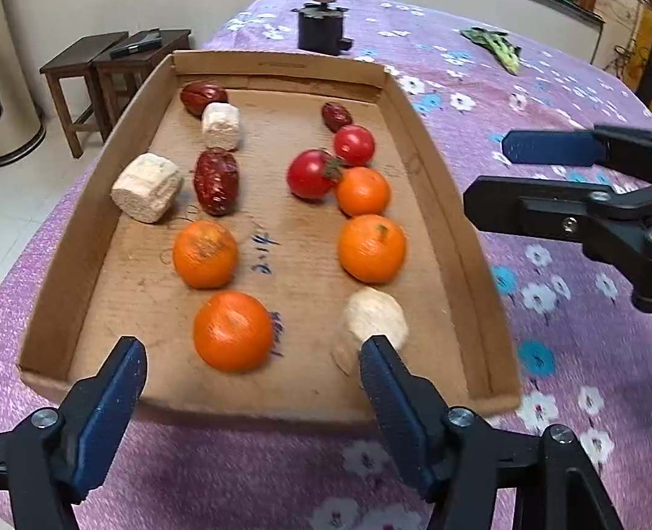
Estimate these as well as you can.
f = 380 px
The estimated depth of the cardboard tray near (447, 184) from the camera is 22 centimeters.
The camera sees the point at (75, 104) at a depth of 143 centimeters.
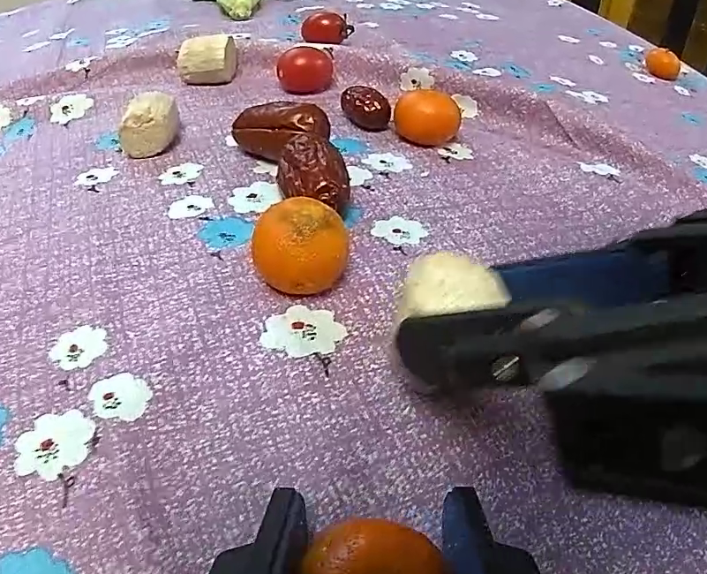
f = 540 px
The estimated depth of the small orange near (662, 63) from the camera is 44 centimeters.
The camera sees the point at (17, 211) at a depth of 22 centimeters.
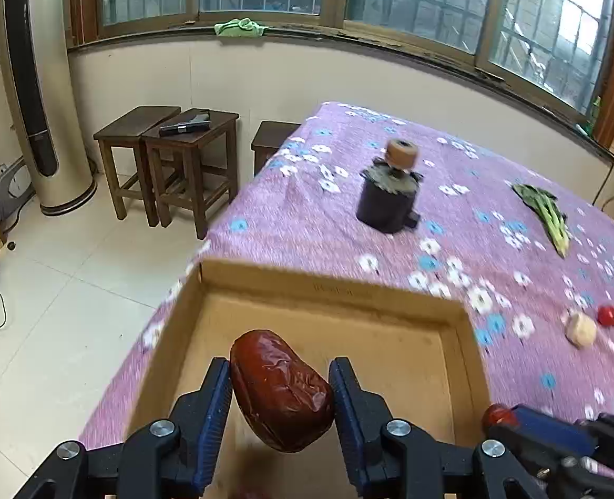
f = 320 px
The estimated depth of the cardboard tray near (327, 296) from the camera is 23 centimeters.
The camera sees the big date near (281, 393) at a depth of 10 centimeters.
